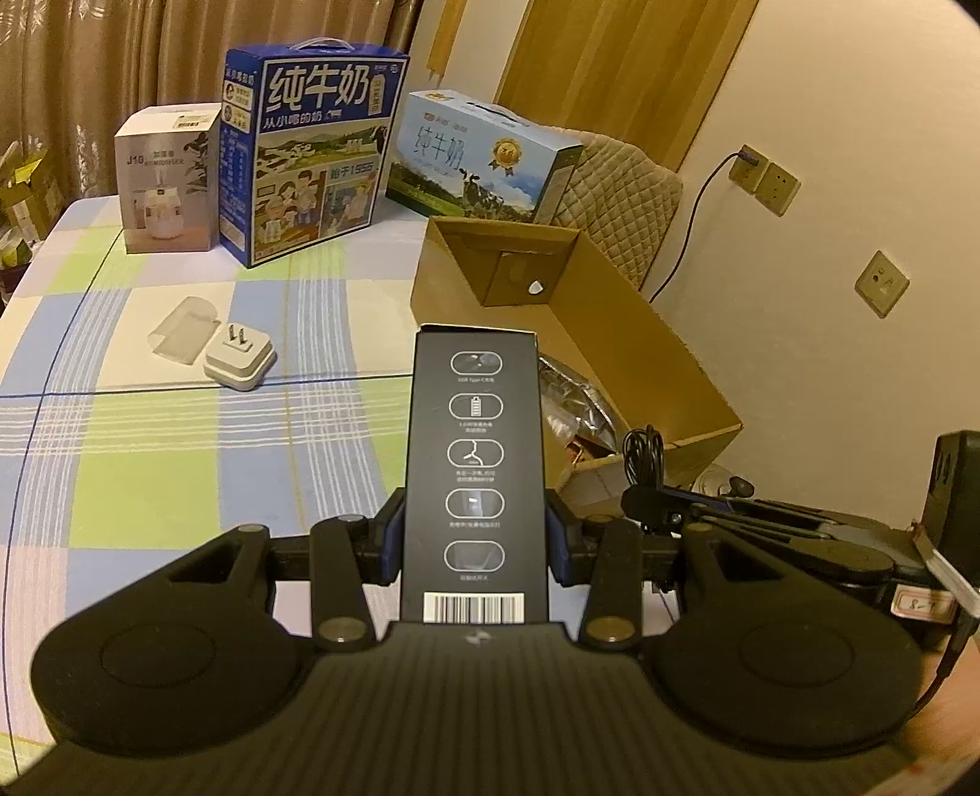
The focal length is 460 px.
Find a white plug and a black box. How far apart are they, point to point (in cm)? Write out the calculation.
White plug: at (239, 355), depth ~ 40.5 cm
Black box: at (474, 565), depth ~ 12.0 cm
Offset in the image plane ~ 24.6 cm
Depth offset = 40.5 - 12.0 = 28.5 cm
Straight-line distance = sqrt(offset in the image plane**2 + depth offset**2) = sqrt(24.6**2 + 28.5**2) = 37.6 cm
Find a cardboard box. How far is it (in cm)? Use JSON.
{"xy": [481, 272], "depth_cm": 56.5}
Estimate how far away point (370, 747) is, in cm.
3.8
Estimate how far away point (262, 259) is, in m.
0.543
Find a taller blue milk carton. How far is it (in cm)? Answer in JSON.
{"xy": [307, 111], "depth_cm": 43.9}
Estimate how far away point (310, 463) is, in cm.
38.5
